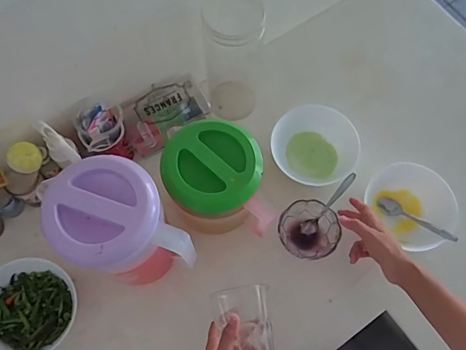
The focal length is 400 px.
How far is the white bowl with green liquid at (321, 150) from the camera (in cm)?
69.0
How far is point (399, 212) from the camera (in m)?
0.634
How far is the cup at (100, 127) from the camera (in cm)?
63.1
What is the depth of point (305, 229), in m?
0.616
